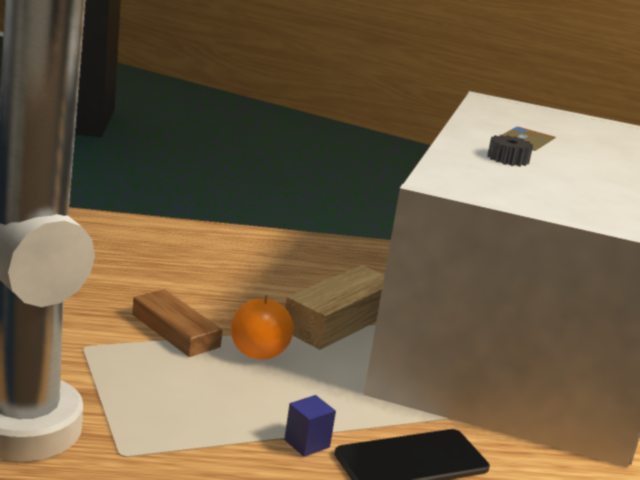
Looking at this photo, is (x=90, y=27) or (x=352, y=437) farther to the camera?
(x=90, y=27)

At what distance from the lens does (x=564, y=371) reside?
1.040m

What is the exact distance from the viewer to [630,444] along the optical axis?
1.047m

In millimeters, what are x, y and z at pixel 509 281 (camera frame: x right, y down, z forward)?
(193, 42, 1023)

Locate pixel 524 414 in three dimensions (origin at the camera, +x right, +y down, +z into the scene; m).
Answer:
(0.218, 0.186, 1.070)

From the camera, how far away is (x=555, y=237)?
3.258 feet

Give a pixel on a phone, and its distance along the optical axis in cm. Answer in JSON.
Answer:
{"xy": [413, 457], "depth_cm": 101.0}

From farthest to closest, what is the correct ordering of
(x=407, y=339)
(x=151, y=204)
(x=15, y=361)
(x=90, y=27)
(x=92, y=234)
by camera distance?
(x=90, y=27) > (x=151, y=204) > (x=92, y=234) > (x=407, y=339) > (x=15, y=361)

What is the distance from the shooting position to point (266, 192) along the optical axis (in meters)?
3.743

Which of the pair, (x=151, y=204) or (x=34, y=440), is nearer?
(x=34, y=440)

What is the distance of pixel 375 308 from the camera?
1270mm

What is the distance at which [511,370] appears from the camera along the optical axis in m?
1.056

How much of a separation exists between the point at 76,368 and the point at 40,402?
0.157 meters

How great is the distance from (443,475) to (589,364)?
191 millimetres

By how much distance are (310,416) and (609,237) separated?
13.40 inches

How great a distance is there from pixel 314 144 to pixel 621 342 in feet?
11.165

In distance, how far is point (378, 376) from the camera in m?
1.105

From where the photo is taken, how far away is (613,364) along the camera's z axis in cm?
102.2
